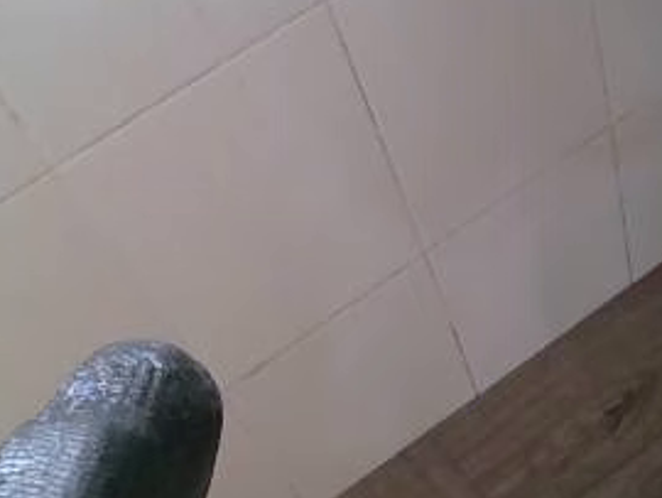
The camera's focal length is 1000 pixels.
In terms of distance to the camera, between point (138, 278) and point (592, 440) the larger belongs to point (592, 440).
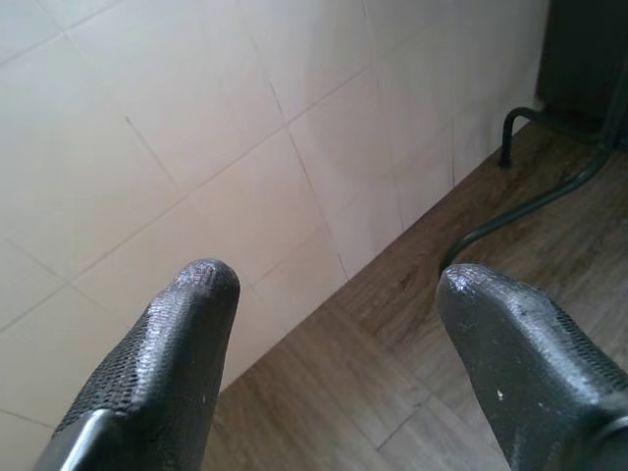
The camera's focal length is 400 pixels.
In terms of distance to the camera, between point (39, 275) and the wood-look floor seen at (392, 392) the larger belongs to the wood-look floor seen at (392, 392).
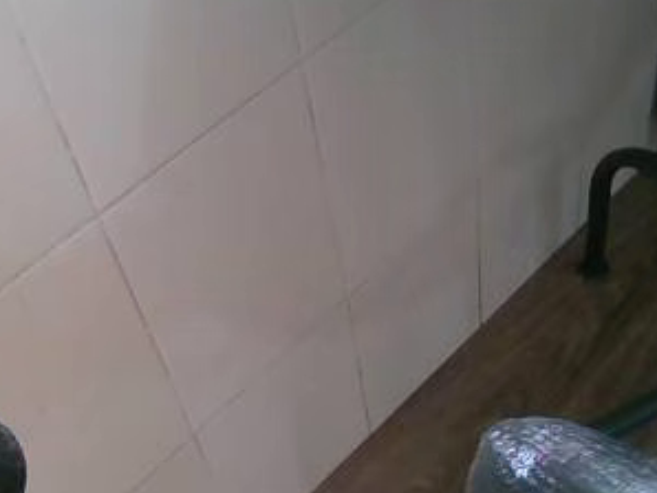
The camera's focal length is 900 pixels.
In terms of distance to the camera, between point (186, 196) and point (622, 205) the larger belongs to point (622, 205).
